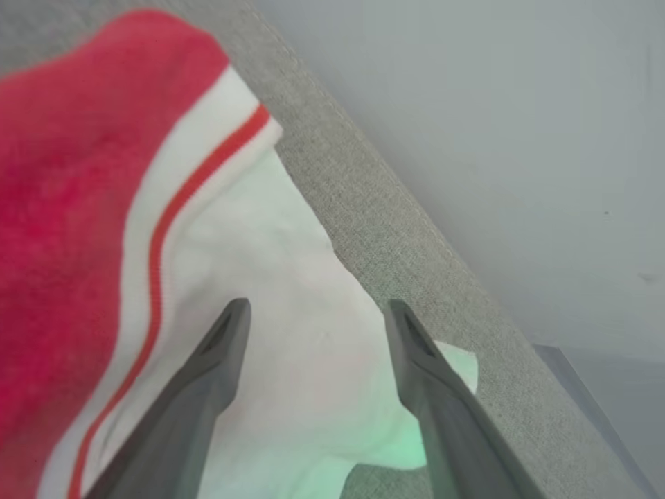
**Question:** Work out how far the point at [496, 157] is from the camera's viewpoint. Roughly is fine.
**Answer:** 274 mm

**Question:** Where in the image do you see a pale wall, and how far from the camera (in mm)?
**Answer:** [564, 138], 228 mm

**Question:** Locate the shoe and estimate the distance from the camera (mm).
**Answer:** Not in view

